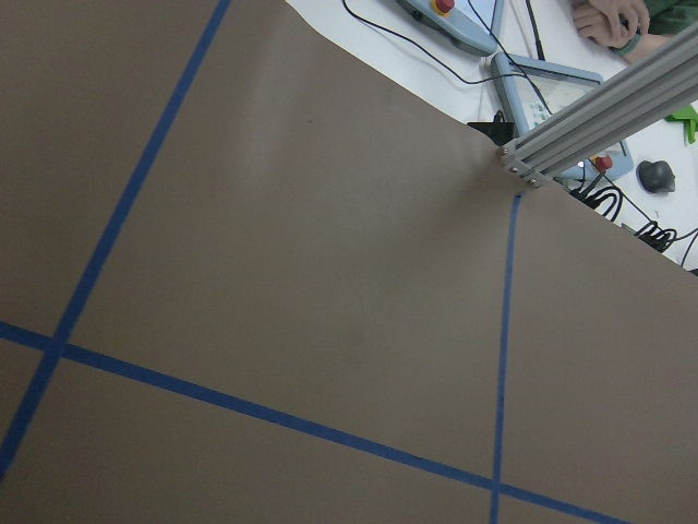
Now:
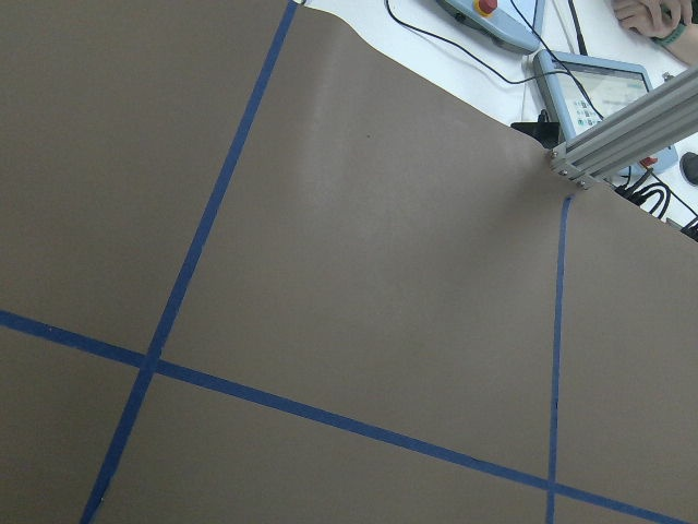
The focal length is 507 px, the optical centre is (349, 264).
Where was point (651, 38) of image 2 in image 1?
[609, 48]
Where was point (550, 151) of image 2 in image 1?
[500, 148]
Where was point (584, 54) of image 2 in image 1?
[542, 59]
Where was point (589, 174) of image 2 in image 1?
[539, 171]
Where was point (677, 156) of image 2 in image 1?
[633, 163]
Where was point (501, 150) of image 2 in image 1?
[449, 142]
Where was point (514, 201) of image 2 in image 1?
[461, 195]
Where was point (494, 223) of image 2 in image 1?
[439, 216]
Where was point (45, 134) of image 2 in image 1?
out of view
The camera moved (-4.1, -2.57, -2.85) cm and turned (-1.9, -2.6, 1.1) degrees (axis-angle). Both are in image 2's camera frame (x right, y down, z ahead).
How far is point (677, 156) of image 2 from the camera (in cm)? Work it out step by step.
Same point in image 1: (633, 163)
Lens distortion: small
Corrected for the turn = (633, 163) rotated by (1.9, 2.6, -1.1) degrees = (664, 137)
Disparity in y = 137 - 156 = -19 px
Pixels from centre = 137 - 264 = -127 px
Depth = (focal length × move down - pixels from centre × move ahead) / disparity = (507 × (-2.57) - (-127) × (-2.85)) / (-19) = (-1302.99 - 361.95) / (-19) = -1664.94 / (-19) = 87.6 cm
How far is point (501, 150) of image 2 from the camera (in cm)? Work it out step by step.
Same point in image 1: (449, 142)
Lens distortion: small
Corrected for the turn = (449, 142) rotated by (1.9, 2.6, -1.1) degrees = (472, 121)
Disparity in x = 472 - 501 = -29 px
Pixels from centre = 472 - 349 = 123 px
Depth = (focal length × move right - pixels from centre × move ahead) / disparity = (507 × (-4.1) - 123 × (-2.85)) / (-29) = (-2078.7 - (-350.55)) / (-29) = -1728.15 / (-29) = 59.6 cm
